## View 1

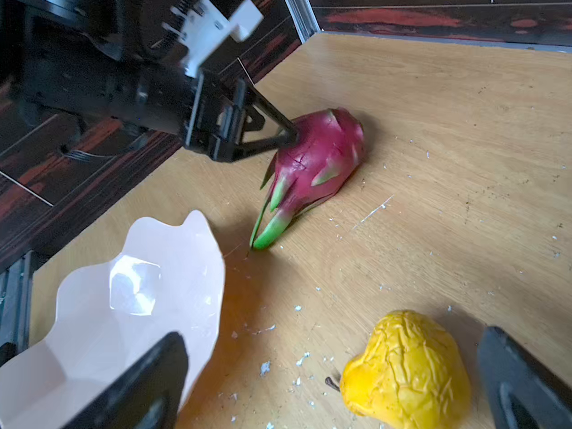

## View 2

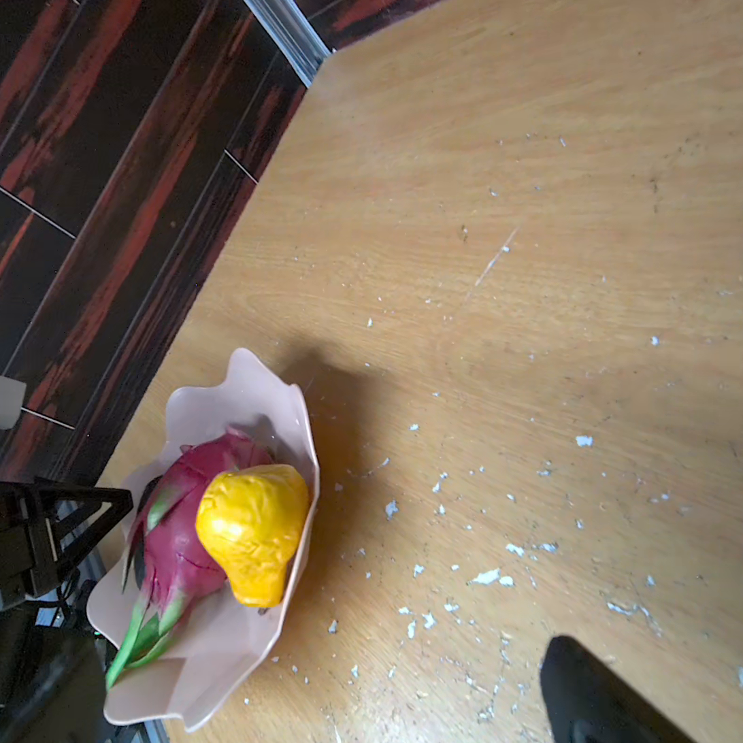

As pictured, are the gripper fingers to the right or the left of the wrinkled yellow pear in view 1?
left
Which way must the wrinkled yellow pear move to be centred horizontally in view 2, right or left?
right
